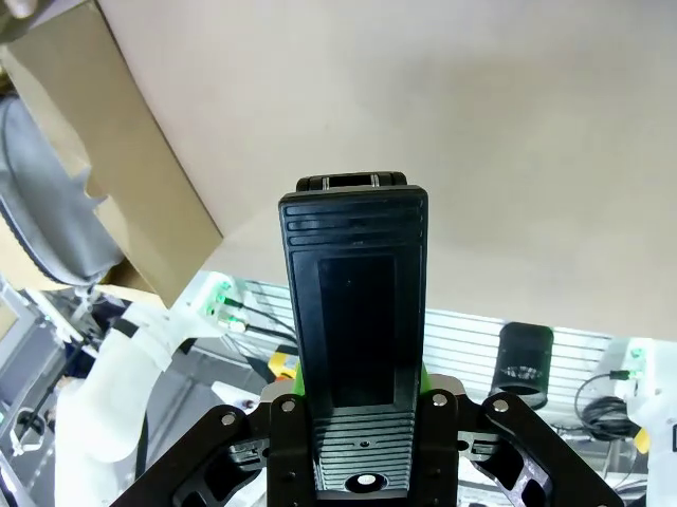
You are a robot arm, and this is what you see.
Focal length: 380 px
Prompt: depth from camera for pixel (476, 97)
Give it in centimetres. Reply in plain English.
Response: The camera depth at pixel (476, 97) is 17.0 centimeters.

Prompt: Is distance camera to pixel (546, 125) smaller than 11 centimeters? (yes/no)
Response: No.

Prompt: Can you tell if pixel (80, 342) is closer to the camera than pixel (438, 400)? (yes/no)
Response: No.

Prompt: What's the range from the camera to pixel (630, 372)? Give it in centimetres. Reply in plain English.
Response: The distance from the camera to pixel (630, 372) comes out to 38.4 centimeters.

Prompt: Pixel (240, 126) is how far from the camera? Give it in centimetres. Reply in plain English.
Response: Pixel (240, 126) sits 24.0 centimeters from the camera.

